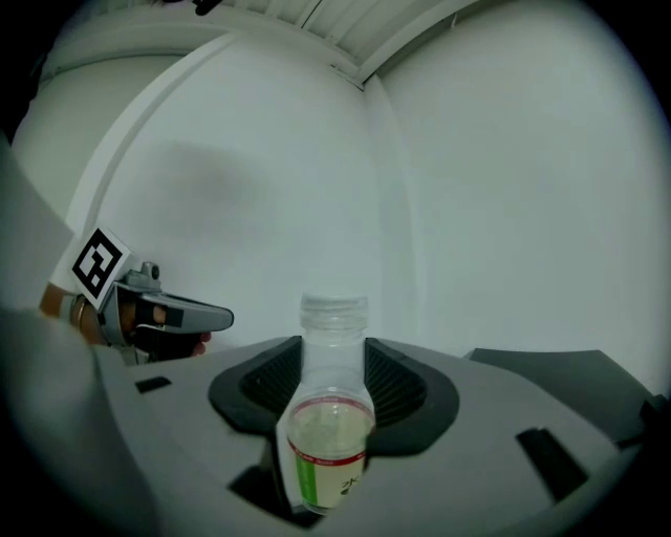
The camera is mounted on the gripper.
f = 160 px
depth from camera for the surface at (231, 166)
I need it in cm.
approximately 34.8 cm
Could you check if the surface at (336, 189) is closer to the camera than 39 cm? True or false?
false
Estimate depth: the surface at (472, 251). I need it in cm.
approximately 39.0 cm
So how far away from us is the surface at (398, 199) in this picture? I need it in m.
approximately 0.577 m
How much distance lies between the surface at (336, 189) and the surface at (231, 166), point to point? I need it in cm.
approximately 35.1 cm
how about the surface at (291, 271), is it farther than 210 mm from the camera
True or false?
true
